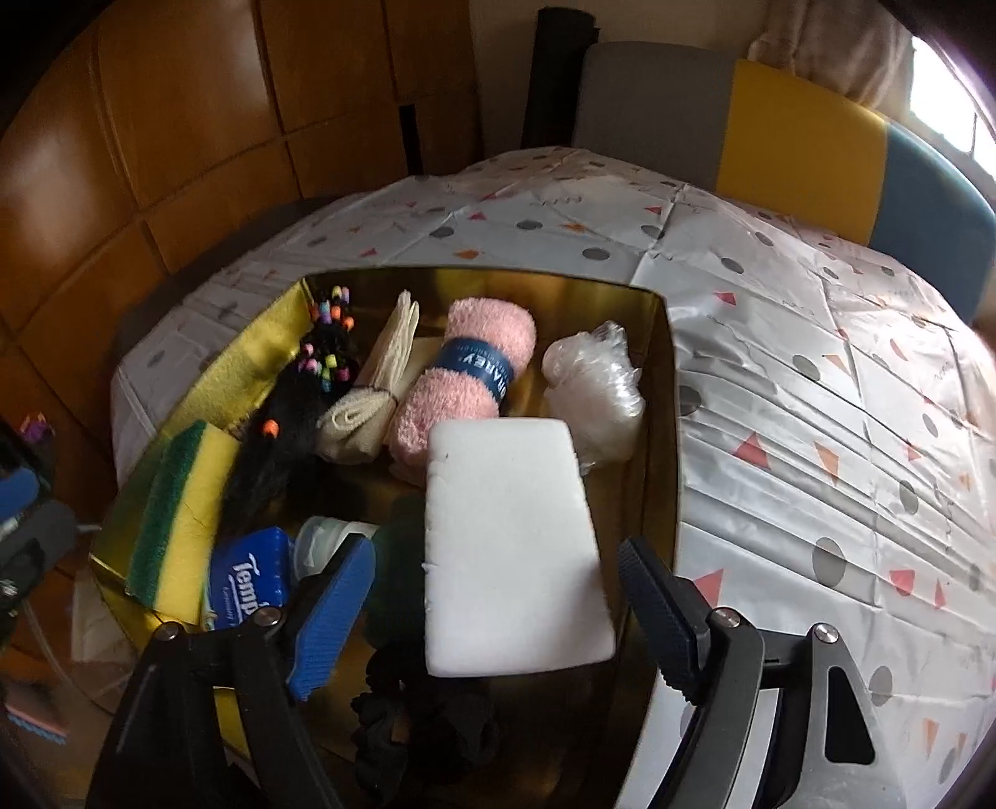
[request] Estimate the white foam block's real width, not how big it looks in the image. Measure in inches.
[reply] Approx. 2.2 inches
[request] Tell me how far into the scene the white foam block sits, measured from the camera. Measure in inches.
[reply] Approx. 4.4 inches
[request] Can you tell me whether the blue tissue pack near (250, 569) or the pink towel roll is closer to the camera?
[reply] The blue tissue pack
